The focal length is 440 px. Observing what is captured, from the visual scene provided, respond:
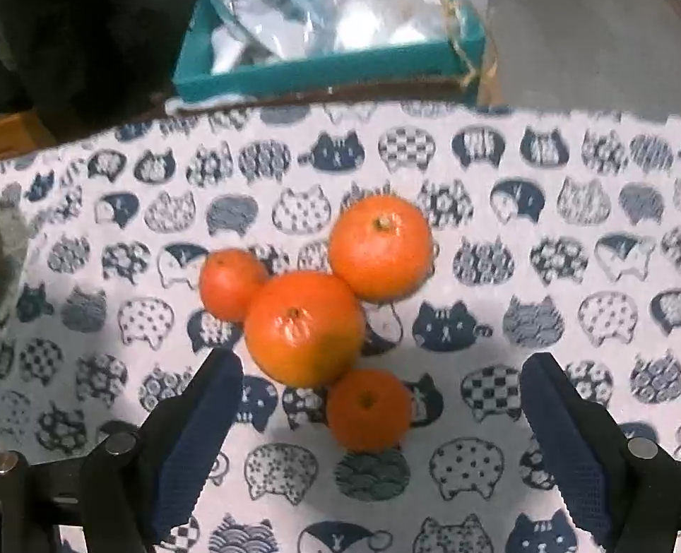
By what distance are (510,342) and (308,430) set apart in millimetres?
130

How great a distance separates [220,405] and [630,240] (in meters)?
0.286

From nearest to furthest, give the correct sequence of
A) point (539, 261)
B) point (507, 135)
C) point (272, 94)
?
point (539, 261) < point (507, 135) < point (272, 94)

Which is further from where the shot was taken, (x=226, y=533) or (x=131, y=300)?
(x=131, y=300)

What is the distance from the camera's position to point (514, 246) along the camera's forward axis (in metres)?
0.275

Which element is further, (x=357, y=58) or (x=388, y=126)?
(x=357, y=58)

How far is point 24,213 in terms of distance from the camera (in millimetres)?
348

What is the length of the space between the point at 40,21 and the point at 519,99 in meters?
0.931

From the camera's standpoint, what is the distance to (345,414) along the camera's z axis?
0.211 metres

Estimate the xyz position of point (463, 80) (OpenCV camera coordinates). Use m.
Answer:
(0.132, -0.212, 0.425)

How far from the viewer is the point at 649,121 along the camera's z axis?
27.8 centimetres

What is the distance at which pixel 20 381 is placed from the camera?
0.816 feet

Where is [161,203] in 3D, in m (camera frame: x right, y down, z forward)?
(-0.142, -0.055, 0.320)

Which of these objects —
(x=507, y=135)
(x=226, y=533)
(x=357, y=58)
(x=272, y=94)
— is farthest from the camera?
(x=272, y=94)

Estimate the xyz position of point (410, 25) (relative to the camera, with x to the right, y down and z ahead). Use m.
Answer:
(0.074, -0.278, 0.423)

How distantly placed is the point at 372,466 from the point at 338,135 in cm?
23.0

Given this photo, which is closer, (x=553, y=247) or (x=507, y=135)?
(x=553, y=247)

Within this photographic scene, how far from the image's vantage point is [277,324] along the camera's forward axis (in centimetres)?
21.9

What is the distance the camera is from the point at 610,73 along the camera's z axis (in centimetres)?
86.8

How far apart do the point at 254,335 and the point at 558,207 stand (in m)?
0.220

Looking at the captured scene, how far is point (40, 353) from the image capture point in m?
0.259

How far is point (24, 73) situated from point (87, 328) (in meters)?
0.476

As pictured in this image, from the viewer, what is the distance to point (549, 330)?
247 millimetres
